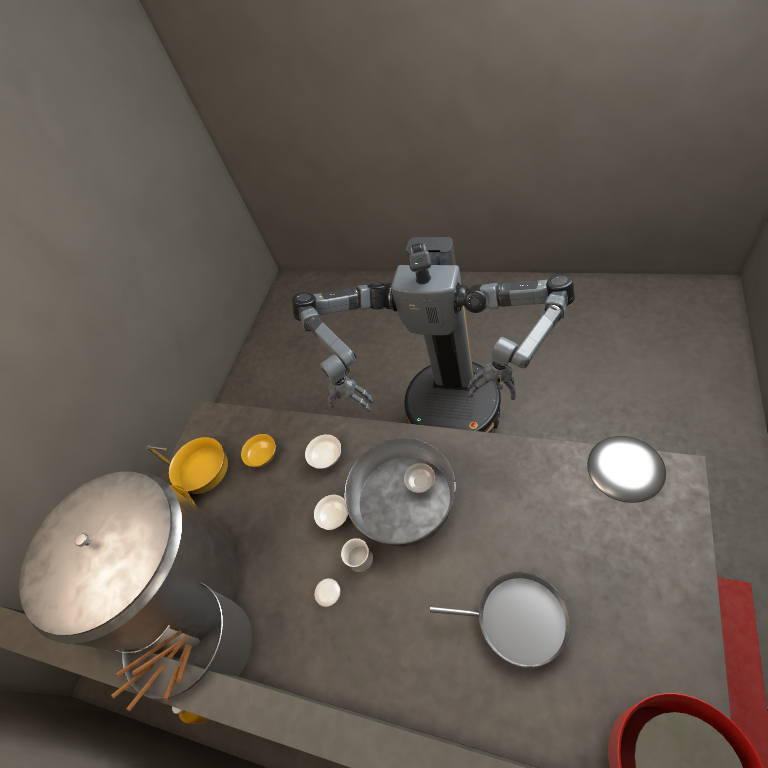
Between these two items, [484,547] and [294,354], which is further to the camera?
[294,354]

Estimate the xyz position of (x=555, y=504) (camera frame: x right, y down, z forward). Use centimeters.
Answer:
(71.1, 49.9, 208.9)

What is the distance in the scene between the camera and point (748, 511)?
8.619 feet

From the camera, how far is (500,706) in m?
1.743

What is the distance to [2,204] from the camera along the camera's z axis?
229.2 centimetres

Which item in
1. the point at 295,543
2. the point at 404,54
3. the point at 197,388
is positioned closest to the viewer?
the point at 295,543

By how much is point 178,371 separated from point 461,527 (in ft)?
7.547

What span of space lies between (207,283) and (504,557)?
9.226 feet

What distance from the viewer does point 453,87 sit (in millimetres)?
2893

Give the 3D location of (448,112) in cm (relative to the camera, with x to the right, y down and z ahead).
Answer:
(38.6, -162.6, 302.0)

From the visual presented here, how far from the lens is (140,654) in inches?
72.56

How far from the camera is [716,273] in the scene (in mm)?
3504

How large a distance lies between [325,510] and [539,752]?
1.185m

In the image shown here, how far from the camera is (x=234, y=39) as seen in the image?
2965 millimetres

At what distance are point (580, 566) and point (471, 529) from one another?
0.435 metres

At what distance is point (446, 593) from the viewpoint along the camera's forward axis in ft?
6.519

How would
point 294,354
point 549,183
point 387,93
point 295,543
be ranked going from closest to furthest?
point 295,543 < point 387,93 < point 549,183 < point 294,354

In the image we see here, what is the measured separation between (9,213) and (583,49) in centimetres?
291.2

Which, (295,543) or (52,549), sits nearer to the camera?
(52,549)

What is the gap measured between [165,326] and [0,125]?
134.2 cm

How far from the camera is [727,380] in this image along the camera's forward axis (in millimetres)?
3057

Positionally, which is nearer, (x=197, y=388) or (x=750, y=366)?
(x=750, y=366)

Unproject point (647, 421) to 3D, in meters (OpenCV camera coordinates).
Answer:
(1.579, 0.225, 3.021)
